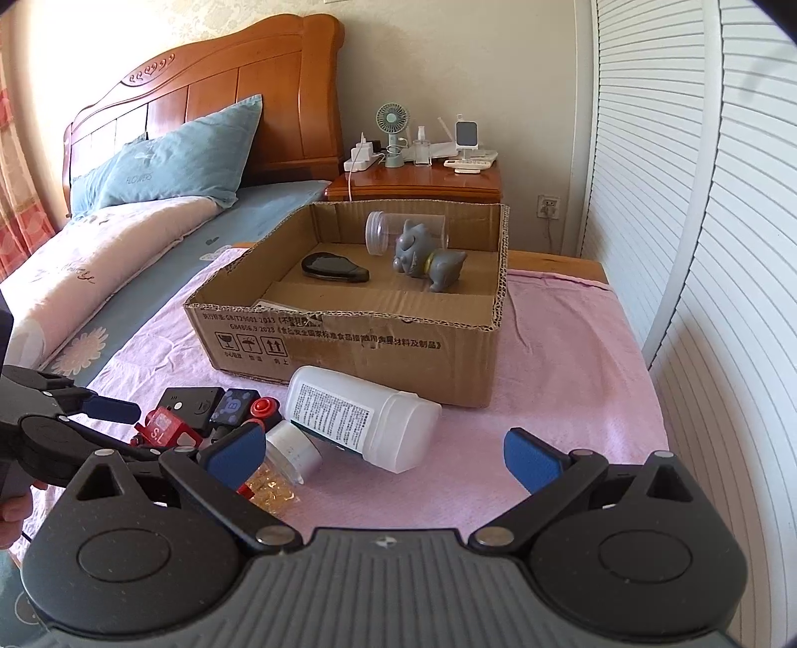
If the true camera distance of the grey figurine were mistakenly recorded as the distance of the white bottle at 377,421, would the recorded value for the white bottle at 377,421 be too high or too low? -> too high
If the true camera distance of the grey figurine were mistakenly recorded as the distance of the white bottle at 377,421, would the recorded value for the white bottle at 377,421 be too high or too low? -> too high
